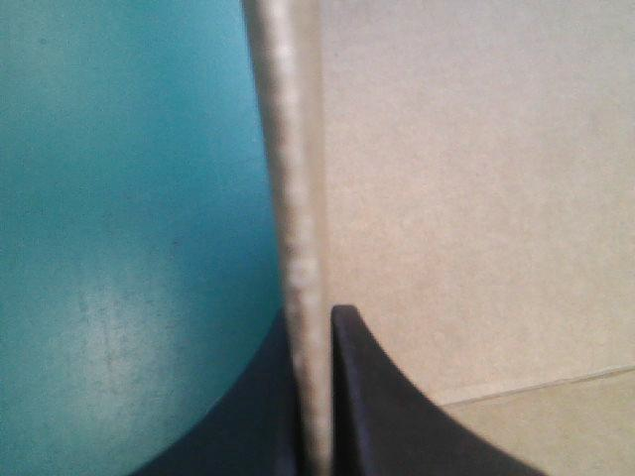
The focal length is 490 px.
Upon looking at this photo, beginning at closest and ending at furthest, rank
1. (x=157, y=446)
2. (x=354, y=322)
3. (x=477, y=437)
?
(x=477, y=437), (x=354, y=322), (x=157, y=446)

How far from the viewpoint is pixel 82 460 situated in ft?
0.93

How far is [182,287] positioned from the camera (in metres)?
0.29

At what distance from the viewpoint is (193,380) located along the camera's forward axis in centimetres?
28.6

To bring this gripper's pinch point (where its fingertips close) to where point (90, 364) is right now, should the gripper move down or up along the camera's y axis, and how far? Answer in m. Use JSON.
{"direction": "down", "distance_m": 0.055}

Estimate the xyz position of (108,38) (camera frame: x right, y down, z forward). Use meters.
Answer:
(-0.120, -0.103, 0.291)

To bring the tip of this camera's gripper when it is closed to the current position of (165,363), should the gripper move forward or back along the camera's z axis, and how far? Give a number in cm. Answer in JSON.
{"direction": "forward", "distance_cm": 16.5}

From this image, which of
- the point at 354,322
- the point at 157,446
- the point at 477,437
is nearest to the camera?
the point at 477,437

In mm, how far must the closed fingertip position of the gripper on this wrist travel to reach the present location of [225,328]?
179

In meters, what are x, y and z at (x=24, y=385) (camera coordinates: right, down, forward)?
(-0.166, 0.099, 0.285)

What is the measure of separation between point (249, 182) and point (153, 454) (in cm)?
16.5

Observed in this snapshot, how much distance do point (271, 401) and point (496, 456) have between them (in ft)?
0.11

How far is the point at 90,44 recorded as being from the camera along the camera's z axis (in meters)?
0.29

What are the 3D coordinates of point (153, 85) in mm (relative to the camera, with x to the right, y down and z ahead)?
(-94, -75, 290)

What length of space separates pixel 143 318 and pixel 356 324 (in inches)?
8.43

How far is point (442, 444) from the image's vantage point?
2.50 inches

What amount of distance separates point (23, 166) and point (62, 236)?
47mm

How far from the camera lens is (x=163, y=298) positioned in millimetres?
287

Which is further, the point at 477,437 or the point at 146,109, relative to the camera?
the point at 146,109

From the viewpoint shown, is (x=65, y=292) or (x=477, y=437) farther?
(x=65, y=292)

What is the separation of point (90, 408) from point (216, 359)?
0.249 ft

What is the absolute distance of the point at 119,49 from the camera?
29.1cm

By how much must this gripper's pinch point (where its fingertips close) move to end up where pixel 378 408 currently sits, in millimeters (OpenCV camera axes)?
(8, -2, -46)

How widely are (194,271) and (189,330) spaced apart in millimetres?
35

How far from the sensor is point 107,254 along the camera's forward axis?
0.945ft

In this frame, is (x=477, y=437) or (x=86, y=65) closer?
(x=477, y=437)

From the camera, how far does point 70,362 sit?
28.5 centimetres
